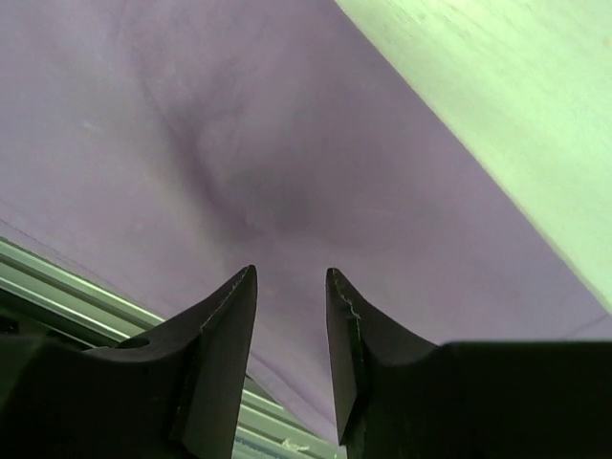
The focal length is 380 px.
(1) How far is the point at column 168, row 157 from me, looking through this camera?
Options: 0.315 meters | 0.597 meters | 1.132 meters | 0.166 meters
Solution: 0.166 meters
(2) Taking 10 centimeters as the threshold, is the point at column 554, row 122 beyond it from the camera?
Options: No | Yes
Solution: Yes
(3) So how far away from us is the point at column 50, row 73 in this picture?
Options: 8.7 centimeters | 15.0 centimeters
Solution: 15.0 centimeters
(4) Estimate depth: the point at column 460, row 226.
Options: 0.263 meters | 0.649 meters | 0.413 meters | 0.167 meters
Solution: 0.167 meters
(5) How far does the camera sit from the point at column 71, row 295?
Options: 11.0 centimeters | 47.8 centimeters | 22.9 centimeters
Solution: 22.9 centimeters
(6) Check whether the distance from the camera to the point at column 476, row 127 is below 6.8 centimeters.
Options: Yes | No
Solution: No
